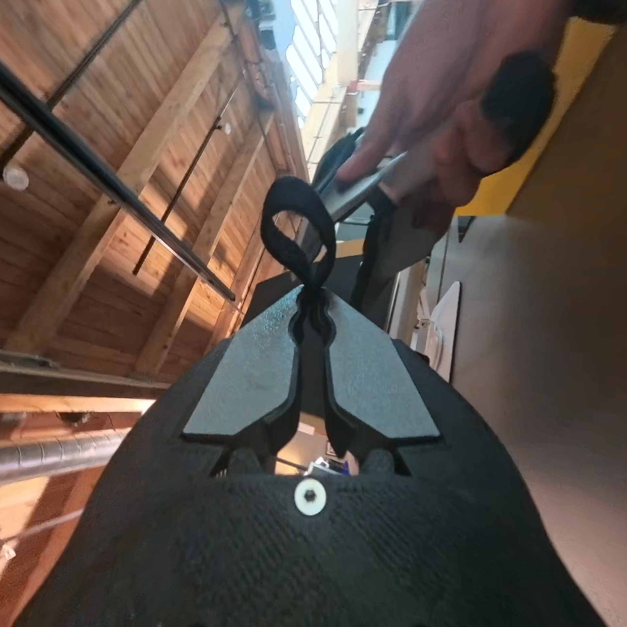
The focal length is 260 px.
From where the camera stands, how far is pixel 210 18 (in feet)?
10.203

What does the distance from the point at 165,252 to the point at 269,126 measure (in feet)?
9.183

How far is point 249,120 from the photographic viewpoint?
13.990 feet

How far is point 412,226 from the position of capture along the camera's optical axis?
0.188 metres

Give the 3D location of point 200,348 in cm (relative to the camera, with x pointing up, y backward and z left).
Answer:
(-57.9, -430.2, 185.6)

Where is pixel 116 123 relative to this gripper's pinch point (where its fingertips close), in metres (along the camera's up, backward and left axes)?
(1.709, -2.234, 1.791)

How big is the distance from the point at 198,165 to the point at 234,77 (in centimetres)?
147.7

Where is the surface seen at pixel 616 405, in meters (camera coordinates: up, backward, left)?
(-0.045, -0.127, -0.146)

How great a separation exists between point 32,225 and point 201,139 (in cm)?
221.2

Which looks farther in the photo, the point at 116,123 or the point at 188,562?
the point at 116,123

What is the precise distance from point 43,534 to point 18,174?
10.534 ft

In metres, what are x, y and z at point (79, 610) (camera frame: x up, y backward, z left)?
(-0.043, -0.038, 0.034)

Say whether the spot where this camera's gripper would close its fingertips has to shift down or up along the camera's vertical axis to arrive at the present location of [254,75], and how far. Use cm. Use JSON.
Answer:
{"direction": "up", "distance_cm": 360.2}

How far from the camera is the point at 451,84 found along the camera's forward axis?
144 millimetres

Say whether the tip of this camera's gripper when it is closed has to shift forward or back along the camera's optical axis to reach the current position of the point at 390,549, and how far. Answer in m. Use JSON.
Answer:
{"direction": "back", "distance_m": 0.109}

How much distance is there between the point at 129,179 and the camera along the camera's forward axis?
7.969ft

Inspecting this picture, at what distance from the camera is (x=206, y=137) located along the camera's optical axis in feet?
11.328

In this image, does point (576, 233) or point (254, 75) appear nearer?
point (576, 233)

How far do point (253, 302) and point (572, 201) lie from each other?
24.42 inches

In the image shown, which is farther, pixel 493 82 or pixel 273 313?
pixel 493 82

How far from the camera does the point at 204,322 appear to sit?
426.7cm

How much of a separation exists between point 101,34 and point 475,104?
3.455m

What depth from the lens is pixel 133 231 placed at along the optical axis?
276.9 centimetres

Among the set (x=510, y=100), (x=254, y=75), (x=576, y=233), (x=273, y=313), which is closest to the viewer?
(x=273, y=313)

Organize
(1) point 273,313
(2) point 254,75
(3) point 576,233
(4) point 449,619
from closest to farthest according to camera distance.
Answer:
(4) point 449,619 → (1) point 273,313 → (3) point 576,233 → (2) point 254,75

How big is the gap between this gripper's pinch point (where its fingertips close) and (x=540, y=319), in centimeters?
18.0

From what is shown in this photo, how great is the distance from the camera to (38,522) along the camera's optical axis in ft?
8.063
